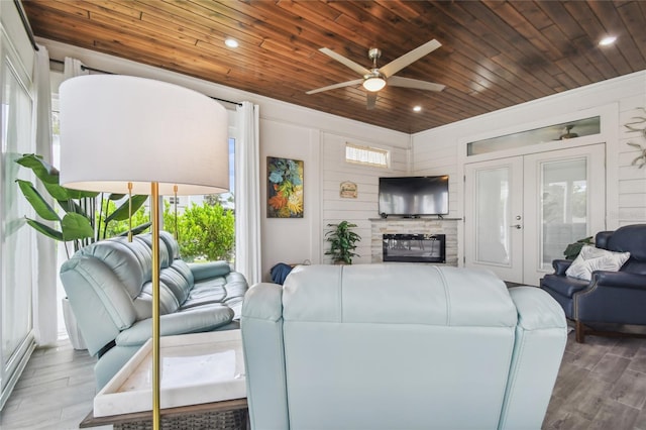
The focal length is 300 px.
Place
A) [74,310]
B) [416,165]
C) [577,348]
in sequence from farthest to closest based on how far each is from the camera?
1. [416,165]
2. [577,348]
3. [74,310]

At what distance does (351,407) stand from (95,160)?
93 centimetres

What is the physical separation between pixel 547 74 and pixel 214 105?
14.2 ft

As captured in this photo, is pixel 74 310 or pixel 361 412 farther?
pixel 74 310

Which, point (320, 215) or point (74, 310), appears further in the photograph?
point (320, 215)

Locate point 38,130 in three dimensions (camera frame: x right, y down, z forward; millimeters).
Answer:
(-2489, -738, 2621)

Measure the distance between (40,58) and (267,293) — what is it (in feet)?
11.2

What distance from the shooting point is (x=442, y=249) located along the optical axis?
217 inches

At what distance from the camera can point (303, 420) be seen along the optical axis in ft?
2.88

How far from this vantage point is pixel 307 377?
2.79 feet

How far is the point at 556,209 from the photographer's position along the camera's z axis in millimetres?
4312

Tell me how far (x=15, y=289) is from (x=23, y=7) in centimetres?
221

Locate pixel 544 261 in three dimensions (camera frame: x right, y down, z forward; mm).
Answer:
(3271, 693, 4418)

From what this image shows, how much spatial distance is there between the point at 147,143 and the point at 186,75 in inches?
139

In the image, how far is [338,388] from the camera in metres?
0.86

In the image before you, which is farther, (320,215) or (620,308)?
(320,215)

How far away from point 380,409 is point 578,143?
485cm

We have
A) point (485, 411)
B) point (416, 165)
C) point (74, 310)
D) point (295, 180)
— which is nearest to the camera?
point (485, 411)

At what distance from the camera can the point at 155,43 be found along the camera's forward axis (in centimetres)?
296

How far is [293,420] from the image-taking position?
879 millimetres

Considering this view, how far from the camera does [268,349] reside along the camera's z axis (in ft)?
2.73

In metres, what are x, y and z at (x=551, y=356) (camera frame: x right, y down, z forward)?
(0.61, 0.38, 0.80)

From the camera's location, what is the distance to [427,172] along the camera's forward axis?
5941 mm
